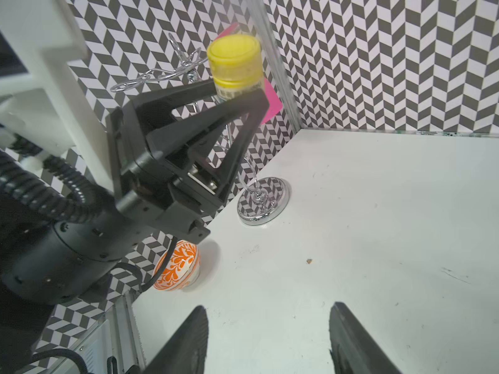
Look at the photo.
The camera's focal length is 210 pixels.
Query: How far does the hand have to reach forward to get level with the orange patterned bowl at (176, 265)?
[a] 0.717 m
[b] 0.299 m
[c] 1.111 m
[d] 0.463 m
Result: b
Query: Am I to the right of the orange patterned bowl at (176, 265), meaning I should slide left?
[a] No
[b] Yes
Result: b
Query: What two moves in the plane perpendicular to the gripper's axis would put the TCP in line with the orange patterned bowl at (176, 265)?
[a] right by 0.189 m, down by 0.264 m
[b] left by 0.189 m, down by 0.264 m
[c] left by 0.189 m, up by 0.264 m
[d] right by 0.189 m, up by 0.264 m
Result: b
